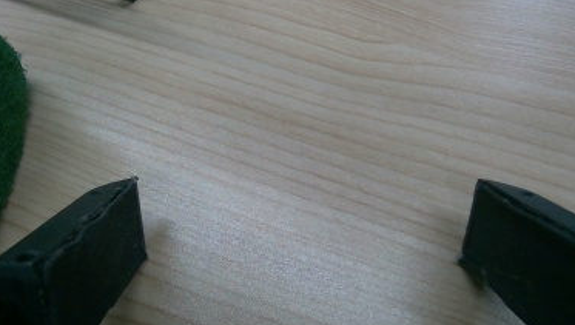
Q1. Report the depth value at pixel [139, 179].
1: 0.105 m
2: 0.868 m
3: 0.429 m
4: 0.212 m
A1. 1

Q2. Taking 0.08 m as the threshold, is pixel [244, 34] beyond it from the camera?
1: Yes
2: No
A2. 1

Q3. Which is further off, pixel [435, 296] or pixel [540, 256]?
1: pixel [540, 256]
2: pixel [435, 296]
A3. 2

Q4. Give the depth of pixel [478, 139] relative to the camera.
1: 0.012 m
2: 0.116 m
3: 0.026 m
4: 0.055 m
A4. 2

Q5. Am I right that pixel [94, 311] is closer to the camera than pixel [339, 197], or not?
1: Yes
2: No
A5. 1

